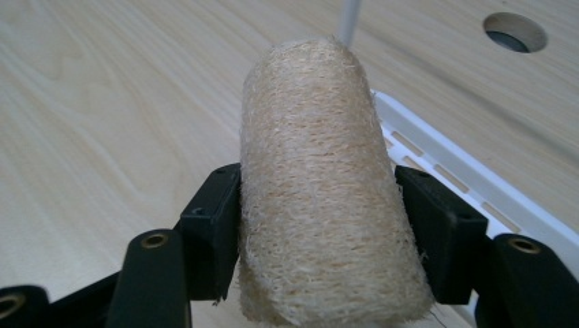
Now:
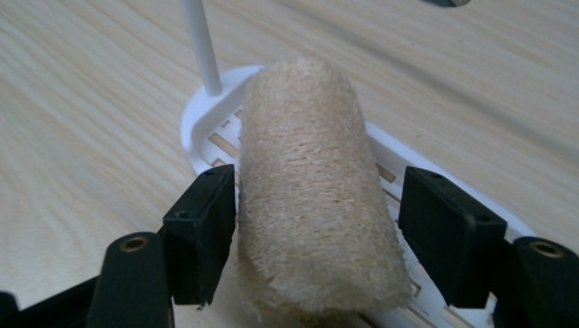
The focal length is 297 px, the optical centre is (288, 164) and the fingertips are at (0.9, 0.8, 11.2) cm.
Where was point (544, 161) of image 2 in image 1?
out of view
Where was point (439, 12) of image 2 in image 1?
[513, 56]
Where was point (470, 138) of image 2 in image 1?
[535, 166]
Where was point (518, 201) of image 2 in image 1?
[574, 223]
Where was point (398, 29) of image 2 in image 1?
[475, 67]
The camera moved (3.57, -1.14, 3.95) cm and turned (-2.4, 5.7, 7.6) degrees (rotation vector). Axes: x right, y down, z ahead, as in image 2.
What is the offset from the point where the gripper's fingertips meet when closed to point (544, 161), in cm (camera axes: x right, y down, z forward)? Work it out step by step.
Match in image 1: out of view, so can't triangulate
Depth by eye ≈ 14.4 cm
Right of the camera = (x - centre x) × depth / focal length = (544 - 288) × 14.4 / 297 = 12.4 cm
Down from the camera = (y - centre y) × depth / focal length = (161 - 164) × 14.4 / 297 = -0.1 cm
From the fingertips = (right, down, depth) - fingertips = (12.4, -0.1, 14.4) - (0.9, 0.8, 11.2) = (11.5, -0.9, 3.2) cm
Between the fingers? no
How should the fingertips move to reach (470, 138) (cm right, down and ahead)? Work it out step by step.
Match in image 1: (535, 166)
Lens distortion: small, but the parallax is too slight for a reliable depth
Depth by eye ≈ 14.9 cm
Right of the camera = (x - centre x) × depth / focal length = (470 - 288) × 14.9 / 297 = 9.1 cm
Down from the camera = (y - centre y) × depth / focal length = (138 - 164) × 14.9 / 297 = -1.3 cm
From the fingertips = (right, down, depth) - fingertips = (9.1, -1.3, 14.9) - (0.9, 0.8, 11.2) = (8.2, -2.1, 3.7) cm
Between the fingers? no
